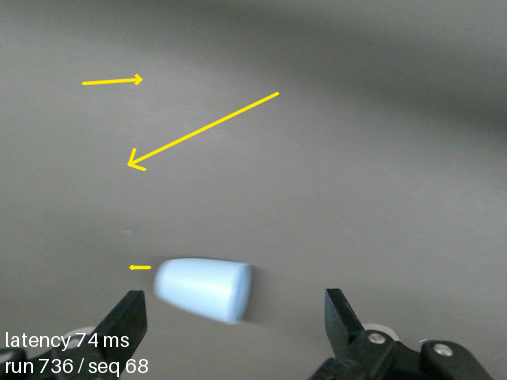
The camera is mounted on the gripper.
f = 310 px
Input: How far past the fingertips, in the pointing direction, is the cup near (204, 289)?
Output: 0.223m
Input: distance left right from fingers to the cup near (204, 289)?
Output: 0.056m to the left
